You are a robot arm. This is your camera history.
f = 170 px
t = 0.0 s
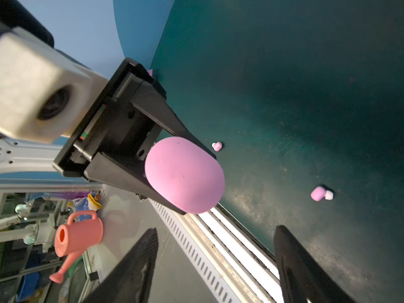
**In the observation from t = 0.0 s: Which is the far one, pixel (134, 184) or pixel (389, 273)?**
pixel (389, 273)

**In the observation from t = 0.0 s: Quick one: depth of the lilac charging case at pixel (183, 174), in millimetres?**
108mm

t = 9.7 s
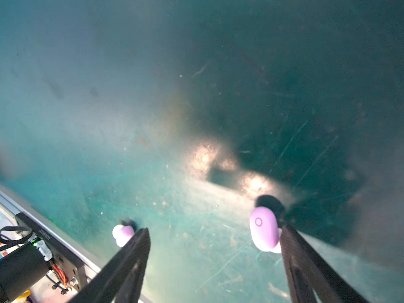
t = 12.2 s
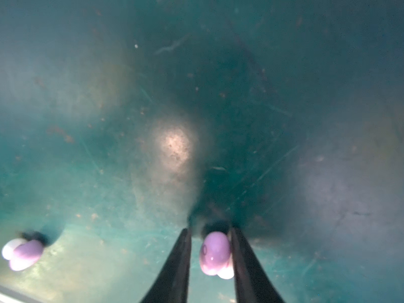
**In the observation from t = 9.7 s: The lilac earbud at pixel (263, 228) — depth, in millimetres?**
100mm

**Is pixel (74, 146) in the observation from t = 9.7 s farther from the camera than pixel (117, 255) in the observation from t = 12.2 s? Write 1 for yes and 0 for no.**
1

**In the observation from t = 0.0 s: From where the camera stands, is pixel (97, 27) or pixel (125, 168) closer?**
pixel (125, 168)

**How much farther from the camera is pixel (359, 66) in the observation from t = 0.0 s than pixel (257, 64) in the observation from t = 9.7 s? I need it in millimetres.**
151mm

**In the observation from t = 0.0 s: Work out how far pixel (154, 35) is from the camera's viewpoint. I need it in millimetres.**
653mm

